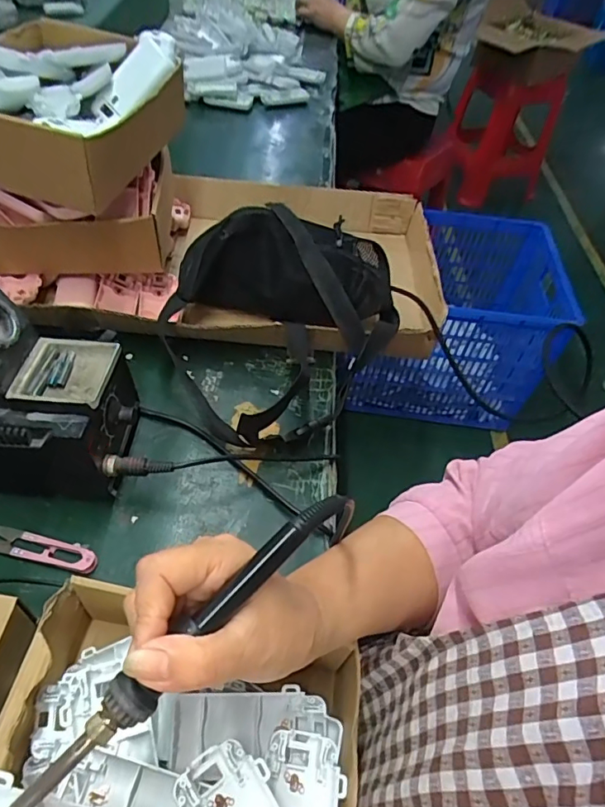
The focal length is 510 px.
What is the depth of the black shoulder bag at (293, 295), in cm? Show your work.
Edges: (256, 207), (256, 448)
Real size ≈ 25.8 cm
Size in the image = 448 - 207 = 241 px
Depth = focal length * real size / size in the image = 510 * 25.8 / 241 = 54.6 cm
